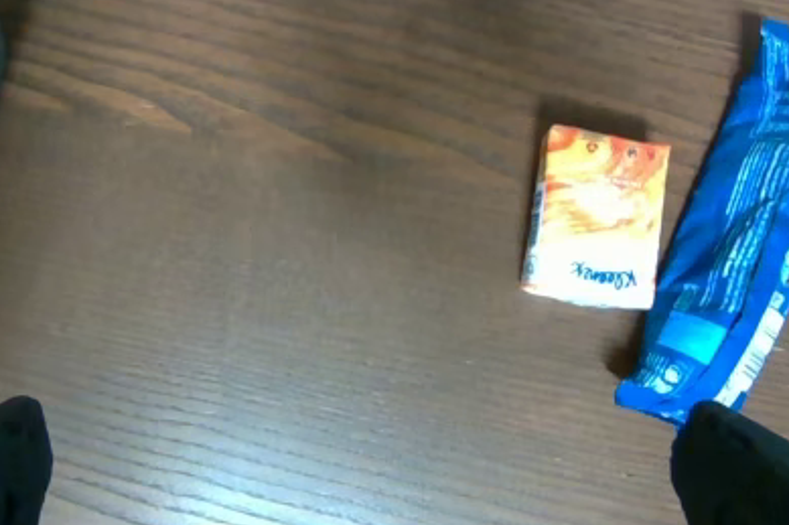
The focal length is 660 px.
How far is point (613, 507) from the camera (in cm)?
29.8
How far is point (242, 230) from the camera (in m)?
0.317
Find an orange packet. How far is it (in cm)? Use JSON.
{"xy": [599, 199], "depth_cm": 28.6}
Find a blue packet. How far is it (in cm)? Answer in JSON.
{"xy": [743, 244], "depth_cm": 28.4}
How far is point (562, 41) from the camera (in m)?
0.330
